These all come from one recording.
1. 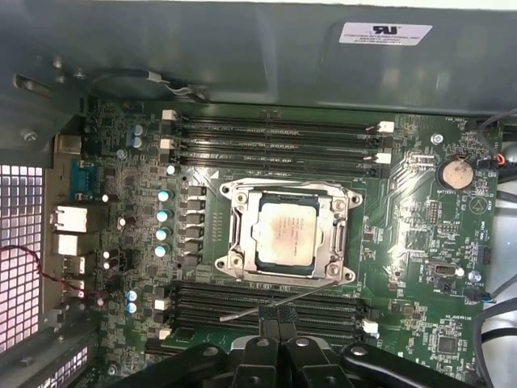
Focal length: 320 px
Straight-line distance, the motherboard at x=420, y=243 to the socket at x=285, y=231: 10 cm.
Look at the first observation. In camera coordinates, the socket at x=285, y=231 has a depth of 23 cm.
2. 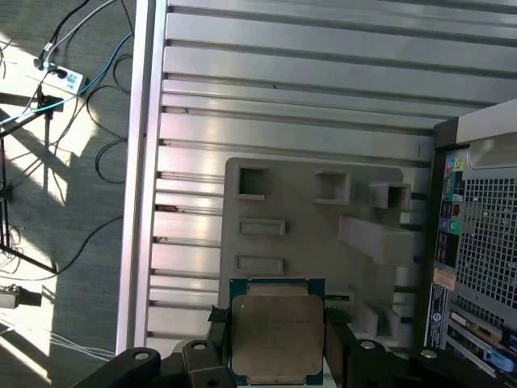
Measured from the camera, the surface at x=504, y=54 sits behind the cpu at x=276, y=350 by 24 cm.
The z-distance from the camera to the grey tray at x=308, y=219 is 39 cm.
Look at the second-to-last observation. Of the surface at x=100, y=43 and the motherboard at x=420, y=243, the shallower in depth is the surface at x=100, y=43.
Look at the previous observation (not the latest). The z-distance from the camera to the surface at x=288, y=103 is 23 cm.
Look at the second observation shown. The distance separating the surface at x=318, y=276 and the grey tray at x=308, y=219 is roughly 7 cm.
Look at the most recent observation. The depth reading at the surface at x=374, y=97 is 39 cm.
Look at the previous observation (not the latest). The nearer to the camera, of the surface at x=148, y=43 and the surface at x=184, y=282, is the surface at x=148, y=43.
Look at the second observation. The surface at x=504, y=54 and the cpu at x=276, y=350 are 46 cm apart.
